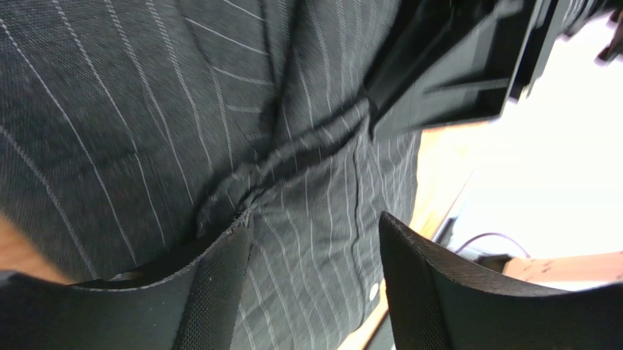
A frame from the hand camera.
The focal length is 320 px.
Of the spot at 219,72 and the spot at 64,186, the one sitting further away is the spot at 219,72.
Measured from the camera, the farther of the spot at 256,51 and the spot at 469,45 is the spot at 469,45.
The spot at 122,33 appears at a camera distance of 4 inches.
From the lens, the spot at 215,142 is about 5 inches away.
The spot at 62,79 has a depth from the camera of 3 inches.
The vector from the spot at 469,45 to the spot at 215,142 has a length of 5 inches.
